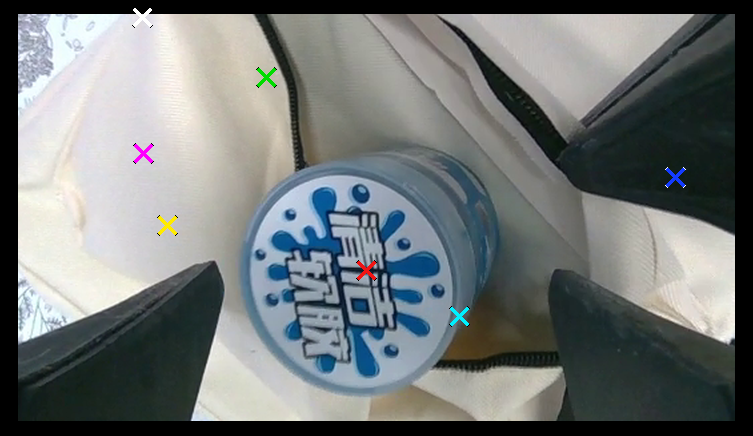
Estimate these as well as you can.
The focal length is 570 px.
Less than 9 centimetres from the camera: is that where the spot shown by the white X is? no
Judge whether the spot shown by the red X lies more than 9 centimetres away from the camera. yes
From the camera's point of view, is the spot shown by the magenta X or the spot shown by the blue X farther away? the spot shown by the magenta X
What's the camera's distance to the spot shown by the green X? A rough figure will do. 20 centimetres
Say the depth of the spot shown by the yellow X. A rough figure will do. 21 centimetres
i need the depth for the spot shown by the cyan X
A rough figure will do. 15 centimetres
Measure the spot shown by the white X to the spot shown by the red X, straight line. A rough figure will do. 13 centimetres
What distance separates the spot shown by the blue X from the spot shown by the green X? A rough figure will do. 14 centimetres
